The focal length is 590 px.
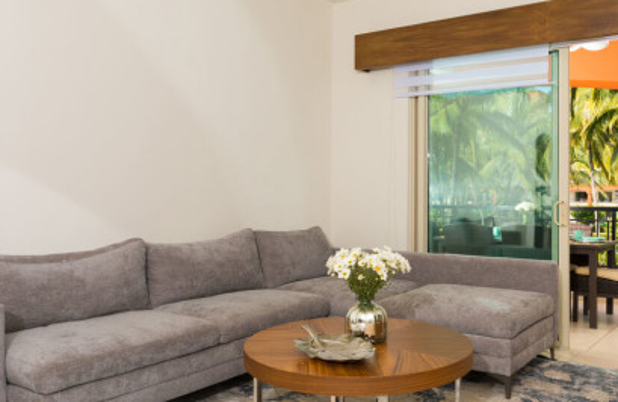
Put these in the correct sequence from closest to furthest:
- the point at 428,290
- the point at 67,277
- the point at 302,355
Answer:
the point at 302,355 → the point at 67,277 → the point at 428,290

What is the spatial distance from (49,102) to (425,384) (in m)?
2.56

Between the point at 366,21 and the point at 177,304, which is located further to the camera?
the point at 366,21

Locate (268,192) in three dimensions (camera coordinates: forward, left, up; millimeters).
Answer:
(4800, 308, 69)

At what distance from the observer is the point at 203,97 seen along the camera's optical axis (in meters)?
4.27

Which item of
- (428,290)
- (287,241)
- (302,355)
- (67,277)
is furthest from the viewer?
(287,241)

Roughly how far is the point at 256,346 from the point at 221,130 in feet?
6.92

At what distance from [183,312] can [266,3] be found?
2.60 meters

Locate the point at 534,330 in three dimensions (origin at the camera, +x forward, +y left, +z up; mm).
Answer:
(3472, -1374, -785)

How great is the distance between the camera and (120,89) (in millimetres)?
3793

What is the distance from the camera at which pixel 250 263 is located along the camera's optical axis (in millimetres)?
4134

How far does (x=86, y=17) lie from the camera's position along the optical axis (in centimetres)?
362

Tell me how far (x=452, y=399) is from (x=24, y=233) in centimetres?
248

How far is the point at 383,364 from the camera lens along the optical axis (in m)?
2.40

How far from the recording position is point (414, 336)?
2836mm

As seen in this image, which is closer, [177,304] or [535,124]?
[177,304]

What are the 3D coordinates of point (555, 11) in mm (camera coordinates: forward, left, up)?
(3959, -1735, 1333)

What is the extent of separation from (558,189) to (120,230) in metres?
3.01

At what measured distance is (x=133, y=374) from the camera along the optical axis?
9.16ft

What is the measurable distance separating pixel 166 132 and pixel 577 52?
4.91 m

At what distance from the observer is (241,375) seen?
3685 millimetres

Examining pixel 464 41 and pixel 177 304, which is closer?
pixel 177 304

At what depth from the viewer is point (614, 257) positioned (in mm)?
6694
